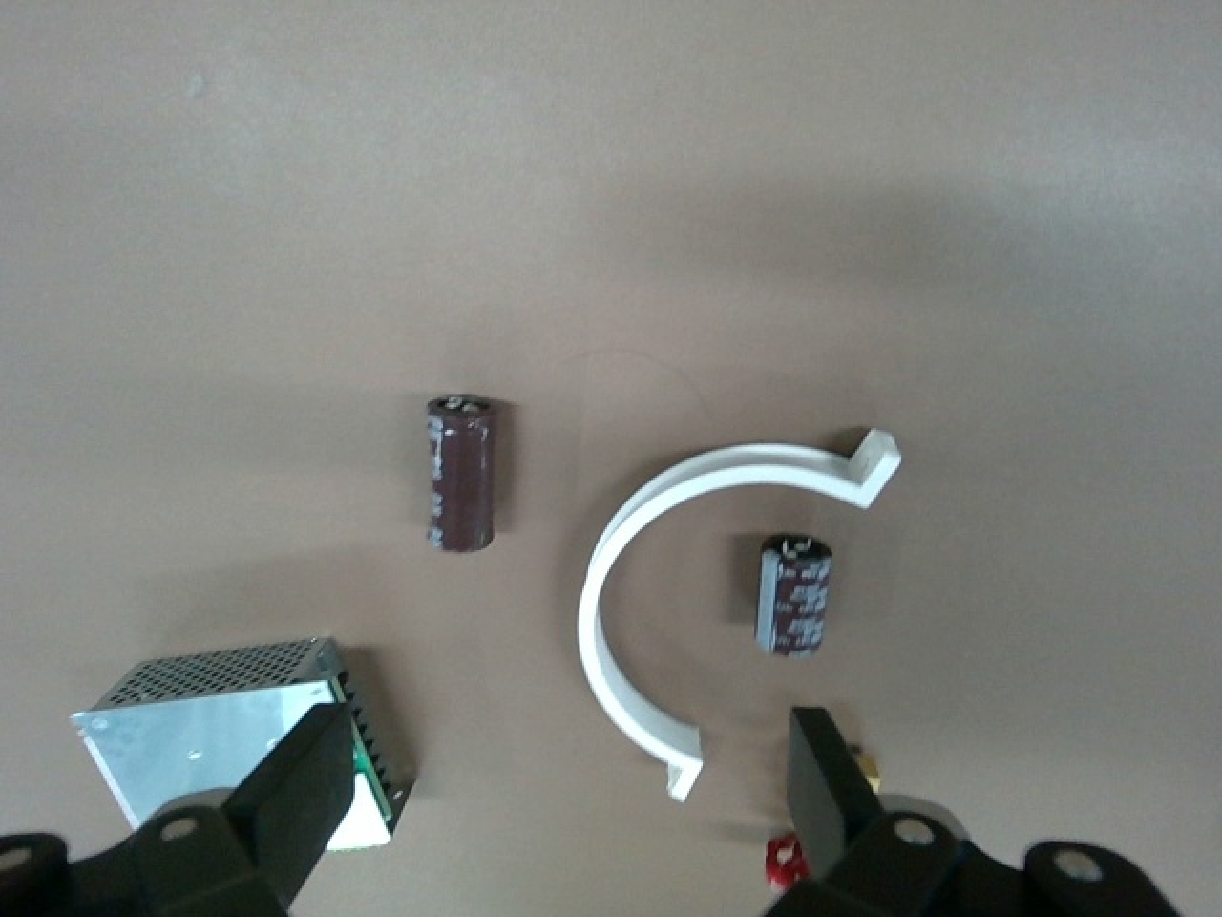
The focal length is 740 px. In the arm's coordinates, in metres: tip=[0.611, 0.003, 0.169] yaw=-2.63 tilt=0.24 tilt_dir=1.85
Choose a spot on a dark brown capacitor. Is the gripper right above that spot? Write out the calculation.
Dark brown capacitor: at (461, 419)
Where the gripper would land: (614, 481)
Offset right in the image ≈ -0.059 m
Offset up in the image ≈ 0.036 m
Image right, in the arm's axes = (cos(yaw), sin(yaw)) = (cos(-2.63), sin(-2.63)) = (-0.872, -0.490)
Image up, in the arm's axes = (-sin(yaw), cos(yaw)) = (0.490, -0.872)
Move = offset right · image right + offset up · image up = -0.059 · (-0.872, -0.490) + 0.036 · (0.490, -0.872) = (0.069, -0.002) m
Target = tip + move = (0.611, 0.003) + (0.069, -0.002) = (0.680, 0.001) m
Length of the move = √(0.069² + (-0.002)²) = 0.069 m
Lined up (within 0.02 m)? 0.069 ≥ 0.02, so no
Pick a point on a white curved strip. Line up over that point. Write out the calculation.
White curved strip: at (854, 478)
Where the gripper would land: (614, 481)
Offset right in the image ≈ 0.099 m
Offset up in the image ≈ 0.007 m
Image right, in the arm's axes = (cos(yaw), sin(yaw)) = (cos(-2.63), sin(-2.63)) = (-0.872, -0.490)
Image up, in the arm's axes = (-sin(yaw), cos(yaw)) = (0.490, -0.872)
Move = offset right · image right + offset up · image up = 0.099 · (-0.872, -0.490) + 0.007 · (0.490, -0.872) = (-0.083, -0.055) m
Target = tip + move = (0.611, 0.003) + (-0.083, -0.055) = (0.528, -0.052) m
Length of the move = √((-0.083)² + (-0.055)²) = 0.100 m
Lined up before moving (within 0.02 m)? 0.100 ≥ 0.02, so no
